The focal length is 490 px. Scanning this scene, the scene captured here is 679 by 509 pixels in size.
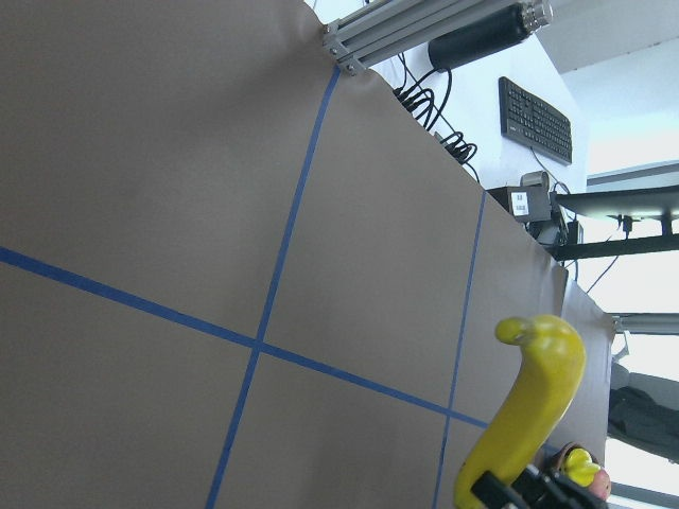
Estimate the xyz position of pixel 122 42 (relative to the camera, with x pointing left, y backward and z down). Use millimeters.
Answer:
(192, -435, -189)

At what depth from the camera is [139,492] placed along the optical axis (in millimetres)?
422

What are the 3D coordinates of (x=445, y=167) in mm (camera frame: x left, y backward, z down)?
(-173, -809, -147)

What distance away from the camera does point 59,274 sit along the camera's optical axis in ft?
1.270

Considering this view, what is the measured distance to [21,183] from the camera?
37.2cm

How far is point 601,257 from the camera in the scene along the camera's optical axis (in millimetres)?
1262

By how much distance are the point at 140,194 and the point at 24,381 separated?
0.175 meters

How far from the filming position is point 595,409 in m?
1.275

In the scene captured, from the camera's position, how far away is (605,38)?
2.141 meters

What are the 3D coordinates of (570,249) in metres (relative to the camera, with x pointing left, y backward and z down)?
(-0.607, -1.295, -0.018)

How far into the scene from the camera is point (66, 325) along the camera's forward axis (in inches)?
15.27

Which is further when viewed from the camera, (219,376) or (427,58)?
(427,58)

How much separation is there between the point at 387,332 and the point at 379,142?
26.4 cm

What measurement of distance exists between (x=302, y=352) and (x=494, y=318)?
18.57 inches

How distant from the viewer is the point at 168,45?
46.6 centimetres

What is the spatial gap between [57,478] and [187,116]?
0.330 meters

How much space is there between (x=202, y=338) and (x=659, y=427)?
2.243 m

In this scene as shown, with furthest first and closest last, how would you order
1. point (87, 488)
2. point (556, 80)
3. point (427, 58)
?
point (556, 80) → point (427, 58) → point (87, 488)

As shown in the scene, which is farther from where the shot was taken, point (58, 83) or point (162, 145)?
point (162, 145)

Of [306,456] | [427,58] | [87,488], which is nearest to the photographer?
[87,488]

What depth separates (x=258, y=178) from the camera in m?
0.534

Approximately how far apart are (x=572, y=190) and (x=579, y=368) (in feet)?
4.123
